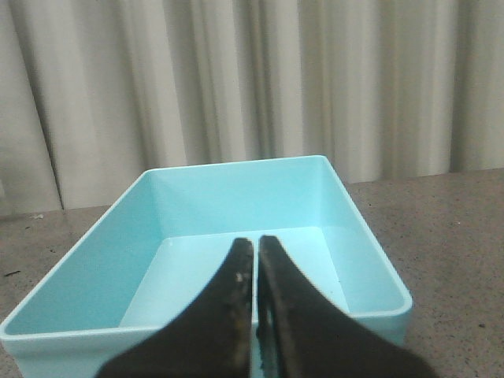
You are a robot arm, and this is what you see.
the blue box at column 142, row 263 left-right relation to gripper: left
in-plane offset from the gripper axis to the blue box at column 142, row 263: 12 cm left and 18 cm down
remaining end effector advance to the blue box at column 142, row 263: 29 cm
